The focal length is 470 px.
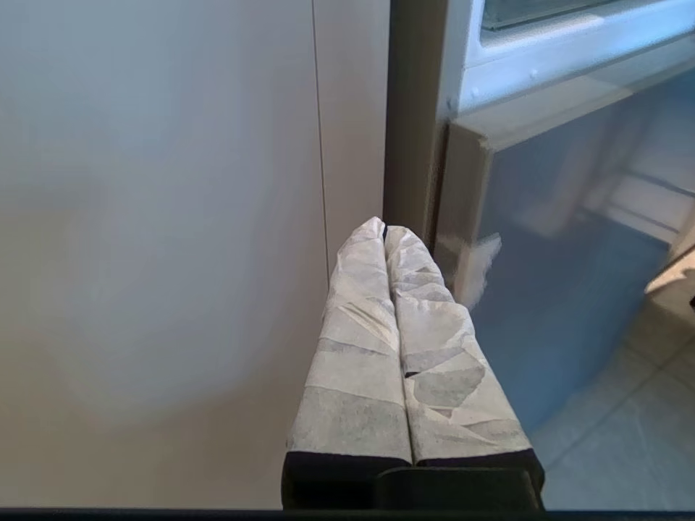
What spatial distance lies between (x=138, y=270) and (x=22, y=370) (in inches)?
4.24

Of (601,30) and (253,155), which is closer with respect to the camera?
(253,155)

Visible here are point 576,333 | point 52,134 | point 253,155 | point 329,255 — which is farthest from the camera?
point 576,333

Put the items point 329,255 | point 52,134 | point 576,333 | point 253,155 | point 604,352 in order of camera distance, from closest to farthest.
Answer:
1. point 52,134
2. point 253,155
3. point 329,255
4. point 576,333
5. point 604,352

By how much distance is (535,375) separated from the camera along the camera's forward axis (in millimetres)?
814

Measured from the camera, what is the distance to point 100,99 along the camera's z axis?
27.4 cm

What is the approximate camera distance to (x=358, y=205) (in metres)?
0.458

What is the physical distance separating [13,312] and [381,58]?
326 mm

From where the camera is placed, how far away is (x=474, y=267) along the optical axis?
46.8 centimetres

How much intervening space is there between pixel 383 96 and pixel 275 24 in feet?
0.400

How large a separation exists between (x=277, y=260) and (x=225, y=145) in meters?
0.125

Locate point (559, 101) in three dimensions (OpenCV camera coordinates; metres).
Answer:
(0.203, -0.153, 0.459)

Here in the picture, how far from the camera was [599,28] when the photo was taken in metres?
0.508

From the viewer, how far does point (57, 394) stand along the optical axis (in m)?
0.364

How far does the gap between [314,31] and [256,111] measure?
0.224 feet

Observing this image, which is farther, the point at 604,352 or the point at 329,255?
the point at 604,352

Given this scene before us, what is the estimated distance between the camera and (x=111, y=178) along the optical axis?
30.1 centimetres

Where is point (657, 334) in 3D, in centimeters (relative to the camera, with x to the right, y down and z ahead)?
(83.3, 20.0, 127.4)

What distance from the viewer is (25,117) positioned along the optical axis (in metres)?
0.256

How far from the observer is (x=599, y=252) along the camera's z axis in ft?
2.202

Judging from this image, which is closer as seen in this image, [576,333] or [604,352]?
[576,333]

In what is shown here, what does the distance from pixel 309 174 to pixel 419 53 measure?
0.453ft

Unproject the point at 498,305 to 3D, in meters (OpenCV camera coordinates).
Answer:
(0.175, 0.052, 0.553)
